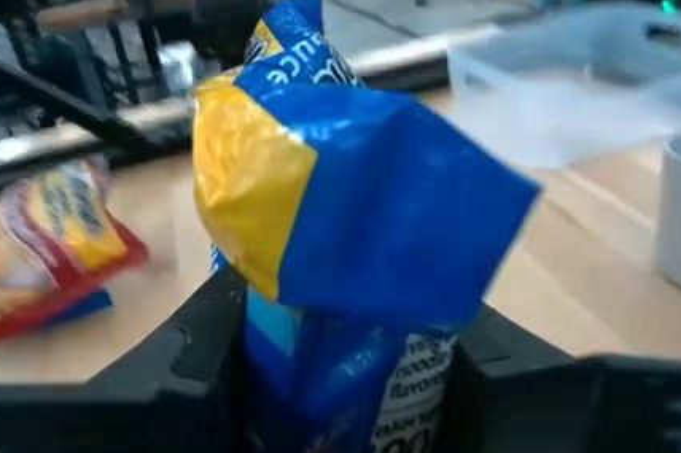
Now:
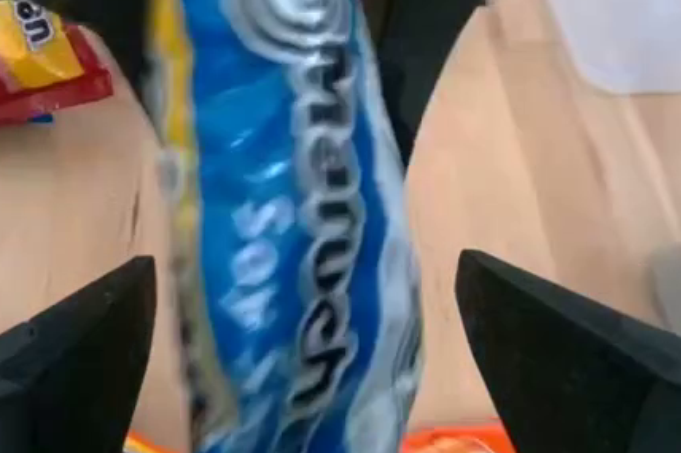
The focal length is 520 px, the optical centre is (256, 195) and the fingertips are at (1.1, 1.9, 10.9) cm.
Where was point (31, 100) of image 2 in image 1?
[94, 278]
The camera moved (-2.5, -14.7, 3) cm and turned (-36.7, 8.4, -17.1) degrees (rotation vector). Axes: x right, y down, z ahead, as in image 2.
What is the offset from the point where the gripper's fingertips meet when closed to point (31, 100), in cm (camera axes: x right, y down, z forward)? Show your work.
In image 1: (94, 278)
Lens distortion: small
Without the rotation = (94, 278) rotated by (36.7, -8.4, 17.1) degrees = (8, -161)
Disparity in y = -161 - 100 = -261 px
Pixels from centre = -161 - 195 = -356 px
Depth = (focal length * move down - pixels from centre * move ahead) / disparity = (520 * (-14.7) - (-356) * 3) / (-261) = (-7644 - (-1068)) / (-261) = -6576 / (-261) = 25.2 cm
Right of the camera = (x - centre x) * depth / focal length = (31 - 256) * 25.2 / 520 = -10.9 cm
Down from the camera = (y - centre y) * depth / focal length = (100 - 195) * 25.2 / 520 = -4.6 cm
From the fingertips = (right, down, depth) - fingertips = (-10.9, -4.6, 25.2) - (1.1, 1.9, 10.9) = (-12.0, -6.5, 14.3) cm
Would closing now pinch that exact spot? no
